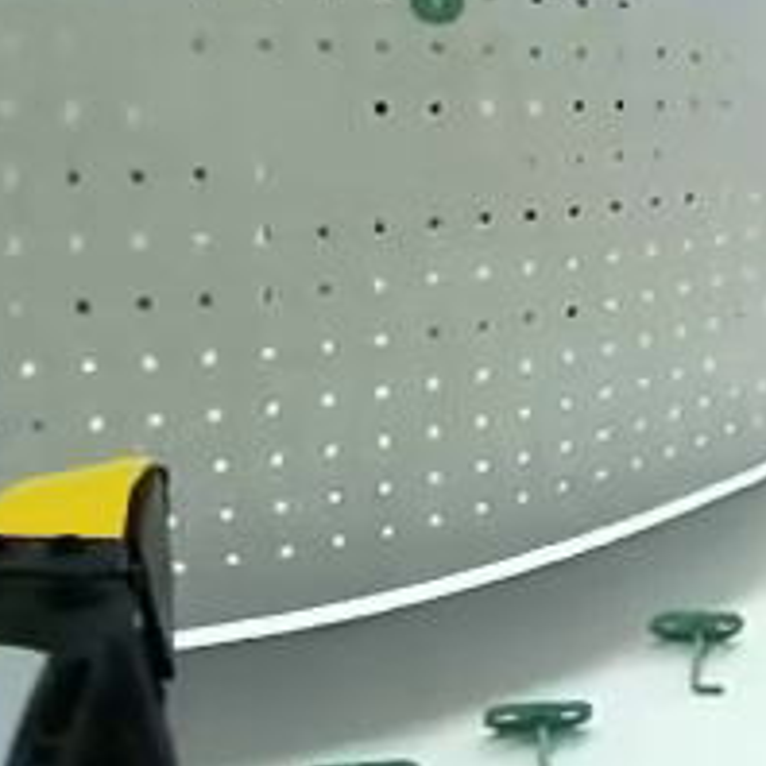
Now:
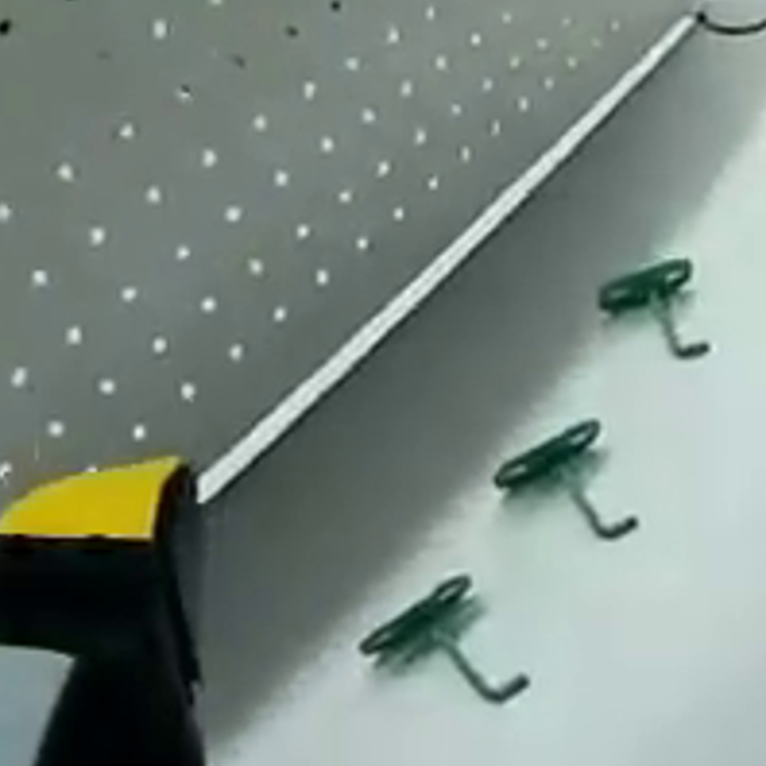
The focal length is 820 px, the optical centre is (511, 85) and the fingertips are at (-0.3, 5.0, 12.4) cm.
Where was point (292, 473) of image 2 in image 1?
[321, 651]
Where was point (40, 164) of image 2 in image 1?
[252, 339]
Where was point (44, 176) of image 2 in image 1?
[251, 348]
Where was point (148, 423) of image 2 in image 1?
[242, 558]
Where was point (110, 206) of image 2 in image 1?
[288, 393]
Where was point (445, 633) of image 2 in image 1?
out of view
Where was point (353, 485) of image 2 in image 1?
[367, 680]
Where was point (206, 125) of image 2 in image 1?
[394, 368]
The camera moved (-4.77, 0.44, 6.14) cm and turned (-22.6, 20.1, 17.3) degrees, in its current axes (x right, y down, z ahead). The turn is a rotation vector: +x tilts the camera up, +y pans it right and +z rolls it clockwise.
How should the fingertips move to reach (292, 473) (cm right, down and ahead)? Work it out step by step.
Match in image 1: (321, 651)
Lens distortion: too large to triangulate
Estimated depth ≈ 30.0 cm
Right of the camera ≈ -9.0 cm
Down from the camera ≈ 15.9 cm
Offset = (right, down, depth) - fingertips = (-9.0, 15.9, 30.0) - (-0.3, 5.0, 12.4) = (-8.7, 10.9, 17.6) cm
Between the fingers? no
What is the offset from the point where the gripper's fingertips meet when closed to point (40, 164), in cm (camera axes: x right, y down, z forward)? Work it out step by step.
Match in image 1: (252, 339)
Lens distortion: too large to triangulate
Estimated depth ≈ 22.7 cm
Right of the camera ≈ -14.8 cm
Down from the camera ≈ 2.5 cm
Offset = (right, down, depth) - fingertips = (-14.8, 2.5, 22.7) - (-0.3, 5.0, 12.4) = (-14.5, -2.5, 10.3) cm
Between the fingers? no
